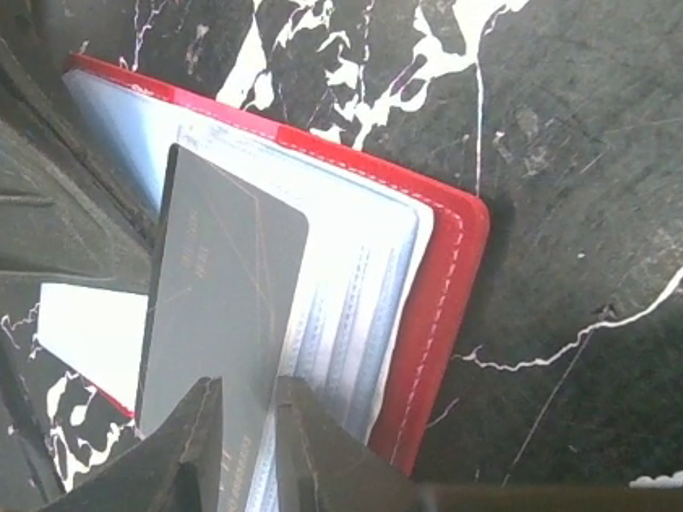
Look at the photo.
Question: i need the depth for the spot at x=47, y=80
Measure in inches.
Answer: 7.4

Question: Checking: how far is the spot at x=612, y=431 from my camera right now? Measure in inches.
Answer: 4.7

Question: Distance of the spot at x=601, y=415 from the lens? Measure in inches.
Answer: 4.8

Question: The spot at x=482, y=190 or the spot at x=20, y=204: which one is nearer the camera?
Answer: spot at x=482, y=190

Question: Is the spot at x=138, y=127 less than 10in from the camera?
Answer: Yes.

Question: is the camera less than 3.4in away from the spot at x=352, y=179
Answer: No.

Question: Give the 3D distance separating the spot at x=138, y=127 and the spot at x=20, y=204. Measure in inches.
Answer: 1.5

